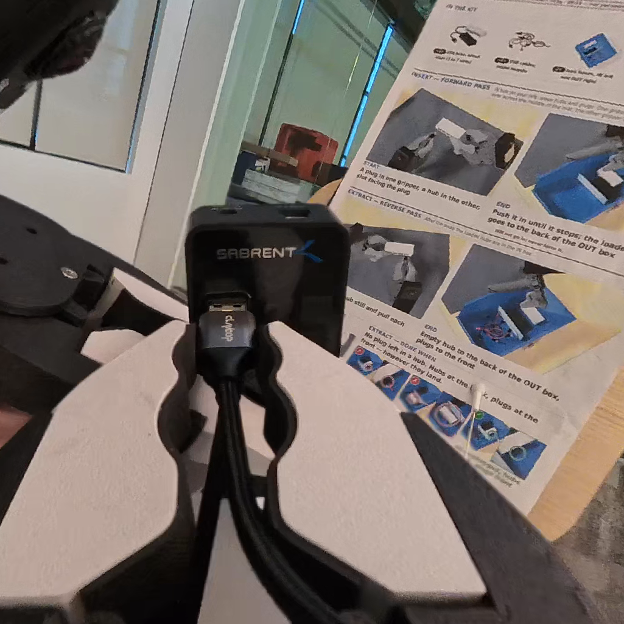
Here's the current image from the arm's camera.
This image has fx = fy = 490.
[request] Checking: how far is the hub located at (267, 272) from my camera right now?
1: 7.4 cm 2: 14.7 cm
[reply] 2
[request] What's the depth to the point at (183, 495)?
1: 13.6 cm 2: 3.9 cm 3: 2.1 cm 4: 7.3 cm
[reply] 4
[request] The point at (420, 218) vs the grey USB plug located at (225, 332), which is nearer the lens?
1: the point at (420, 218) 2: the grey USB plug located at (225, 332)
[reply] 2
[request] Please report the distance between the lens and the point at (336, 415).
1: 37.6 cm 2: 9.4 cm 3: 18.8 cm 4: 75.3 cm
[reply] 2
